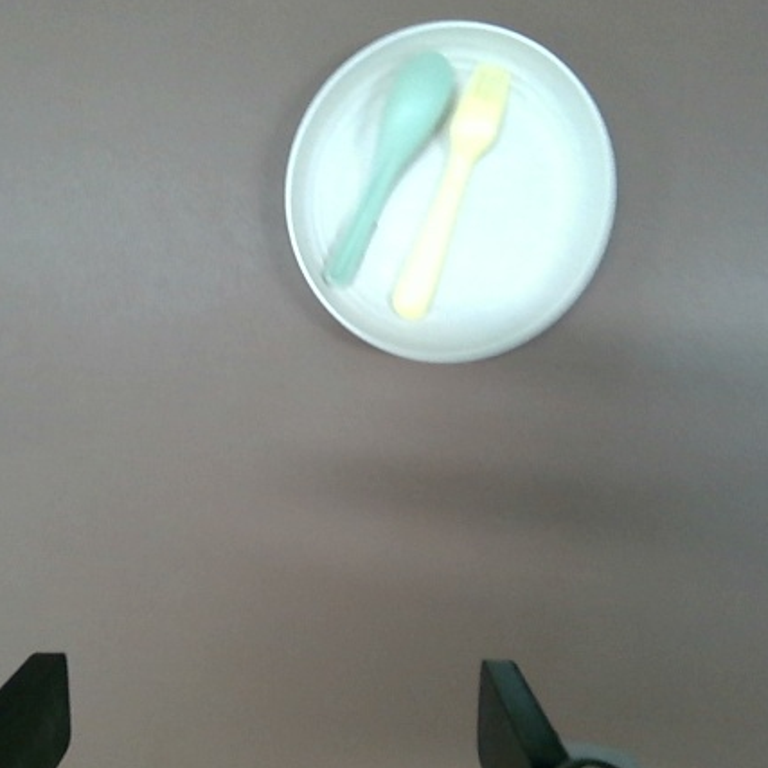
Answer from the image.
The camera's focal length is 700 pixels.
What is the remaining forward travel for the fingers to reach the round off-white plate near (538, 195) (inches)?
11.6
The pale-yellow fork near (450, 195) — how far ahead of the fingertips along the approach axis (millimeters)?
294
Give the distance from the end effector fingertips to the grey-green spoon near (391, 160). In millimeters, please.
356
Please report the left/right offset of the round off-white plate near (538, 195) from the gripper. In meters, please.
right: 0.149
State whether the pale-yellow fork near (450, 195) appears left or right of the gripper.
right
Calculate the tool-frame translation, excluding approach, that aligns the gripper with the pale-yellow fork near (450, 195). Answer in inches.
right: 3.7, then up: 7.5
